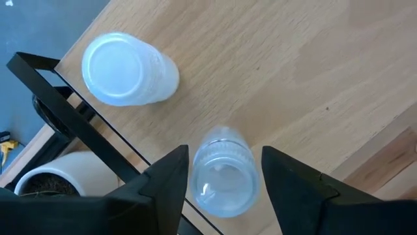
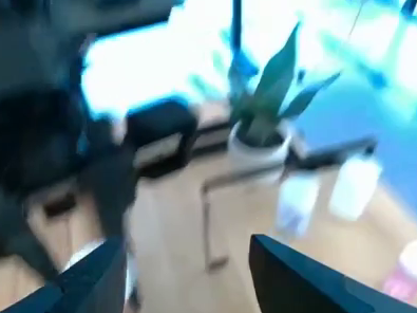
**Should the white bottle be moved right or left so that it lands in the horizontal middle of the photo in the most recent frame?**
left

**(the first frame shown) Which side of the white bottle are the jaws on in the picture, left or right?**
right

